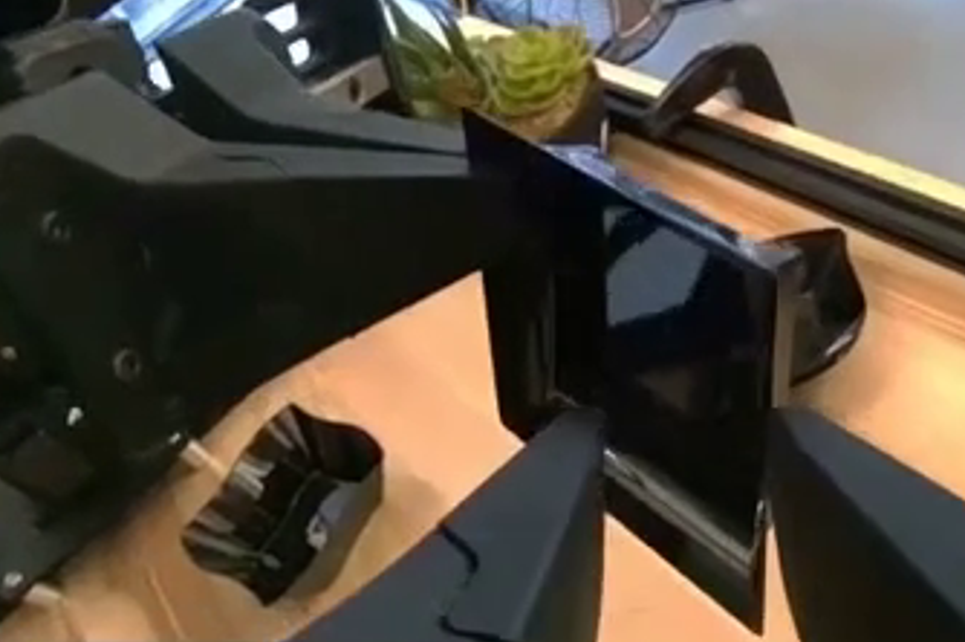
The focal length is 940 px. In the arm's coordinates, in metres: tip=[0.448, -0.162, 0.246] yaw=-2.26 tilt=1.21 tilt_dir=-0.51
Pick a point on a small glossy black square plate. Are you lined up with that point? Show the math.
Small glossy black square plate: pixel (663, 351)
Spot straight below the gripper: (730, 484)
Error right in the image: about -0.004 m
Error up in the image: about 0.015 m
Image right, in the arm's axes = (cos(yaw), sin(yaw)) = (cos(-2.26), sin(-2.26)) = (-0.636, -0.772)
Image up, in the arm's axes = (-sin(yaw), cos(yaw)) = (0.772, -0.636)
Move = error right * image right + error up * image up = -0.004 * (-0.636, -0.772) + 0.015 * (0.772, -0.636) = (0.014, -0.006) m
Target = tip + move = (0.448, -0.162) + (0.014, -0.006) = (0.462, -0.168) m
Length of the move = sqrt(0.014^2 + (-0.006)^2) = 0.015 m
Lined up (within 0.02 m)? 0.015 < 0.02, so yes
